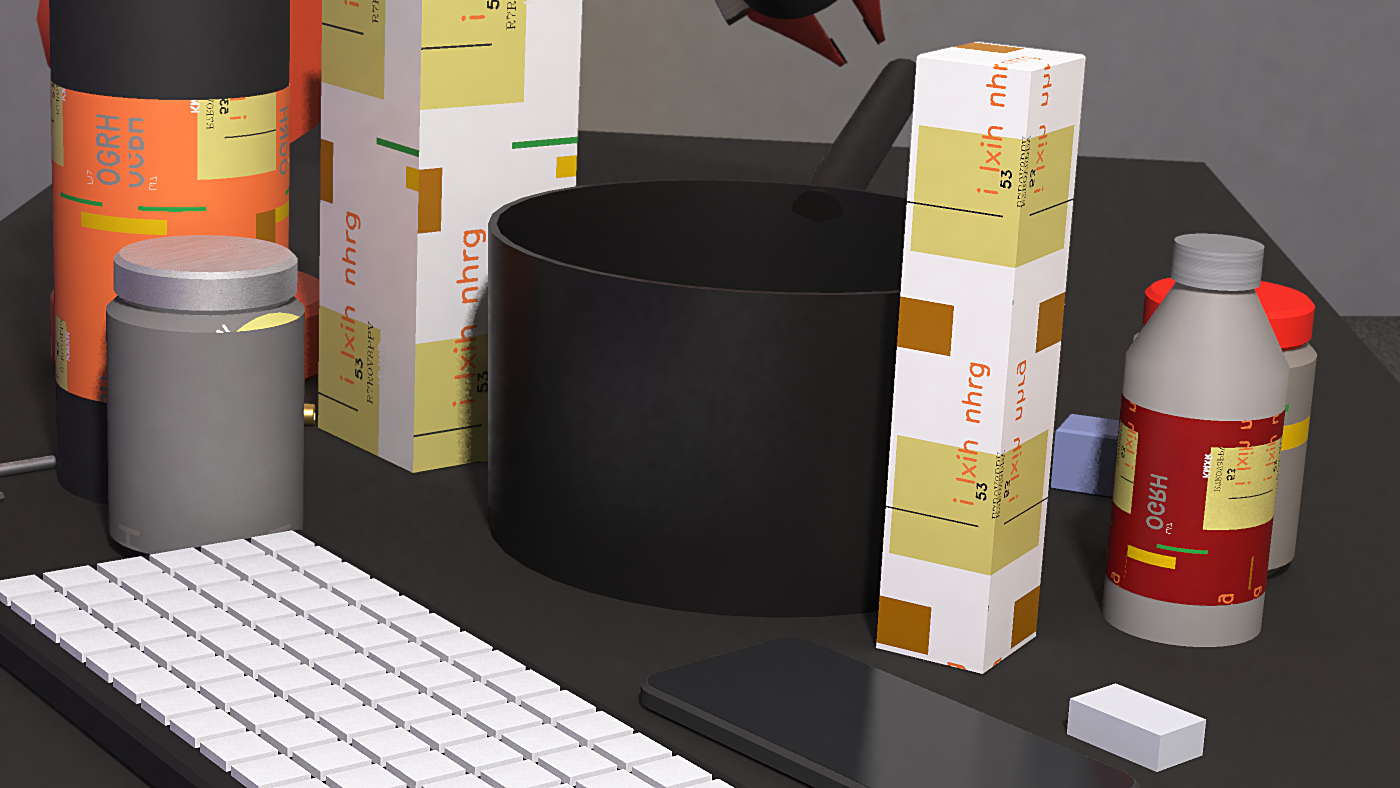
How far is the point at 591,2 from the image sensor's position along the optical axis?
14.103 ft

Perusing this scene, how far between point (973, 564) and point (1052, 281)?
9.5 centimetres

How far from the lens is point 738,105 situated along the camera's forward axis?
14.401 ft

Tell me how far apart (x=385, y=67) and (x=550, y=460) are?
0.19 metres

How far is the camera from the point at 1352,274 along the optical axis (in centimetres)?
467.5

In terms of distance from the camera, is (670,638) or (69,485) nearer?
(670,638)

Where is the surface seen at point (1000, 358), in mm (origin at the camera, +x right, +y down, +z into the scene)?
(95, -11, 842)

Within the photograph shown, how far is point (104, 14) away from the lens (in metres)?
0.95

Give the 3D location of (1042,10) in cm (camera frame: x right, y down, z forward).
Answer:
(57.4, -64.2, 444.1)

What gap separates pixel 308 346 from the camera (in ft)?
3.82

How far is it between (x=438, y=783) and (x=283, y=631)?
125 millimetres

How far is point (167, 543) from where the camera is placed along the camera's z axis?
0.92m

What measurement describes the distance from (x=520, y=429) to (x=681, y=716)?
0.17 metres

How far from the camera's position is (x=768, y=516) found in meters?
0.90

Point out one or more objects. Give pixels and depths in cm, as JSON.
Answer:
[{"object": "pot", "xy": [703, 385], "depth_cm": 89.1}, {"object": "block", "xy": [1136, 727], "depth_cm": 80.3}]

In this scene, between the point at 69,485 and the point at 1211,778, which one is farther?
the point at 69,485

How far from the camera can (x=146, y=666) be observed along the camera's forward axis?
2.616ft
